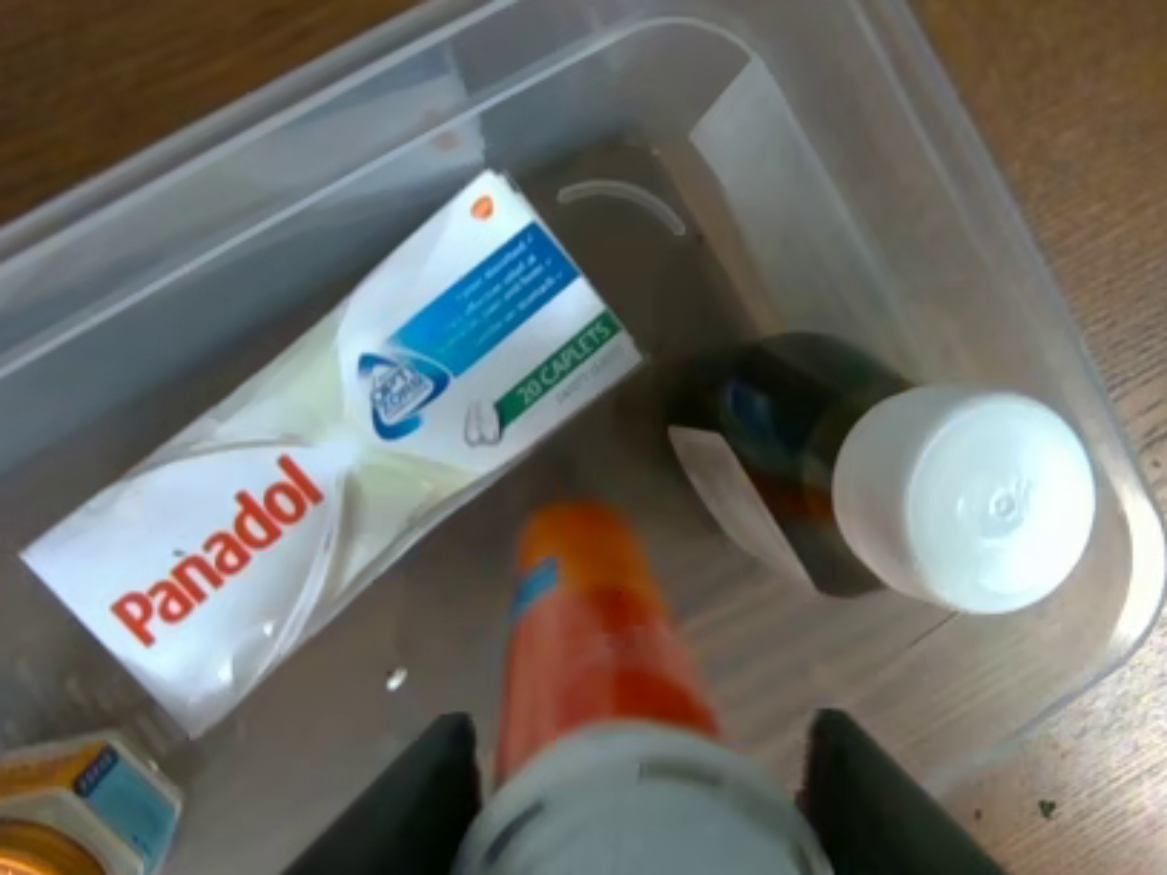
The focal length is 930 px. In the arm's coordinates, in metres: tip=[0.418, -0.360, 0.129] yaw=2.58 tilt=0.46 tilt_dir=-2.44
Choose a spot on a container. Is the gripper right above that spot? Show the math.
Container: at (643, 76)
Where the gripper would land: (640, 761)
Error right in the picture ≈ 0.013 m
Error up in the picture ≈ 0.104 m
Picture right, in the arm's axes = (cos(yaw), sin(yaw)) = (cos(2.58), sin(2.58)) = (-0.846, 0.533)
Picture up, in the arm's axes = (-sin(yaw), cos(yaw)) = (-0.533, -0.846)
Move = error right · picture right + error up · picture up = 0.013 · (-0.846, 0.533) + 0.104 · (-0.533, -0.846) = (-0.066, -0.081) m
Target = tip + move = (0.418, -0.360) + (-0.066, -0.081) = (0.352, -0.441) m
Length of the move = √((-0.066)² + (-0.081)²) = 0.104 m
Lined up (within 0.02 m)? 0.104 ≥ 0.02, so no
